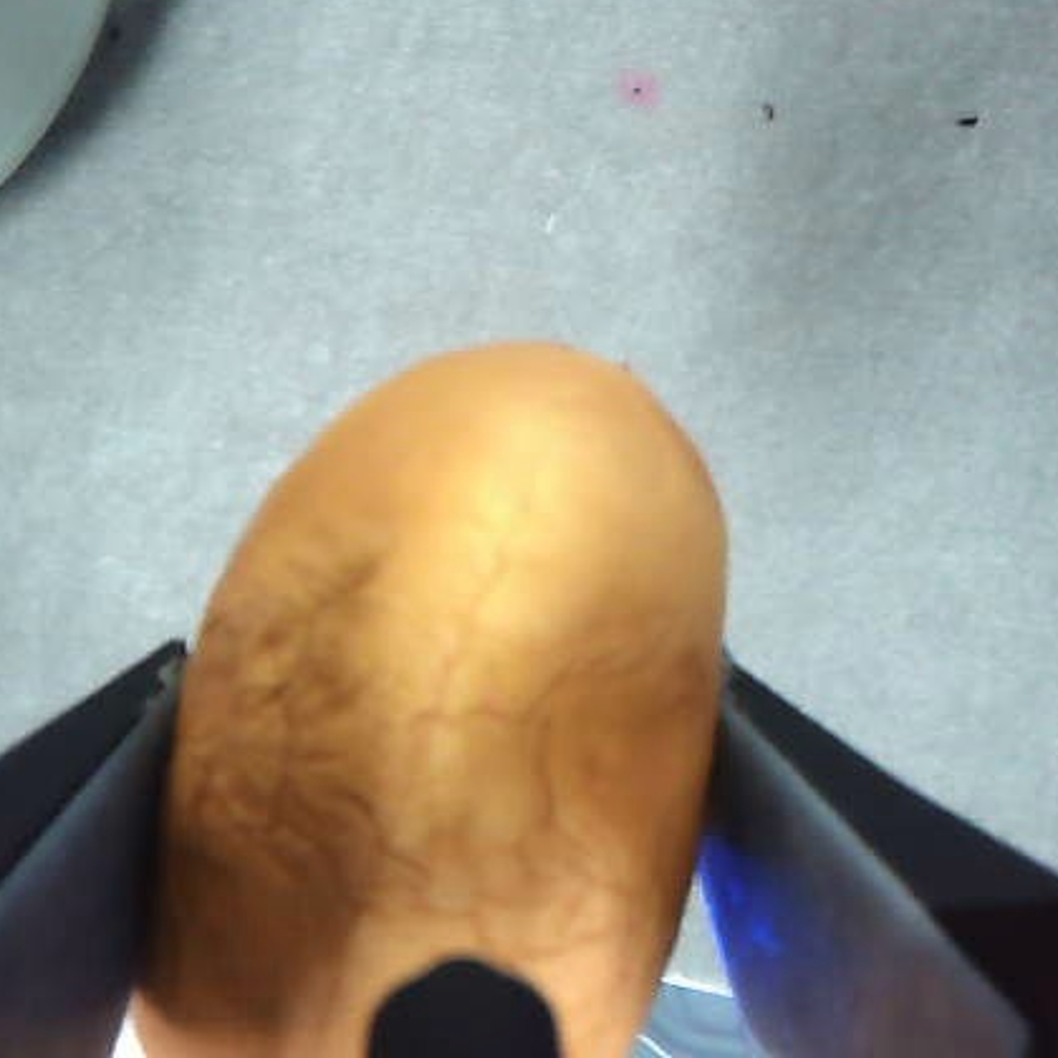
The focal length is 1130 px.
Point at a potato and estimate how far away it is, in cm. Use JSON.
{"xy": [443, 708], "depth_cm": 8.9}
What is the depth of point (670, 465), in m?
0.11
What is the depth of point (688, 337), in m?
0.33
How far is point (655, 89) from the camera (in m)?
0.33
